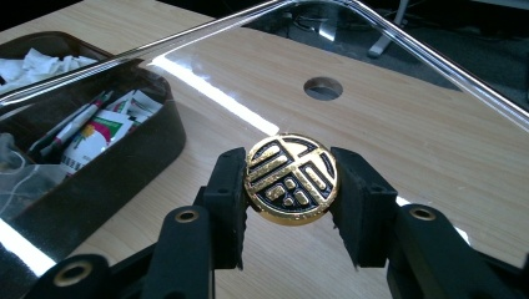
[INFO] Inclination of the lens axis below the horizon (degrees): 50
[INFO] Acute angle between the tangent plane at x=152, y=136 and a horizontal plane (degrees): 90
